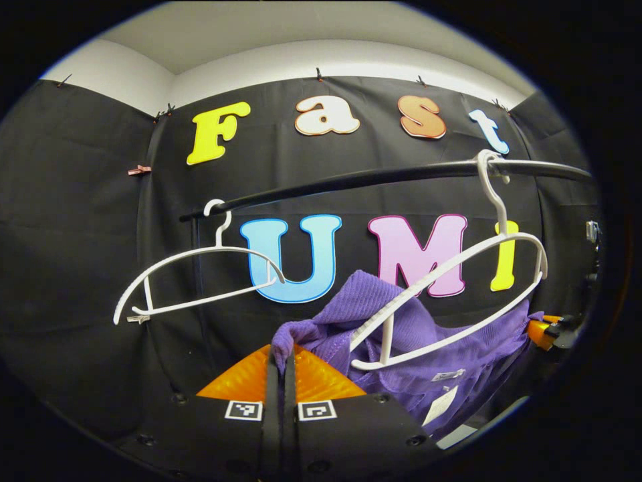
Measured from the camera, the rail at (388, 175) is 20.1 centimeters away.
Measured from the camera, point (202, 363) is 67.5 centimeters away.
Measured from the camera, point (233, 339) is 65.8 centimeters away.
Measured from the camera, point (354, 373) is 14.7 centimeters away.
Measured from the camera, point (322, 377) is 9.3 centimeters away.
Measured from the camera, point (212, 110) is 69.2 centimeters away.
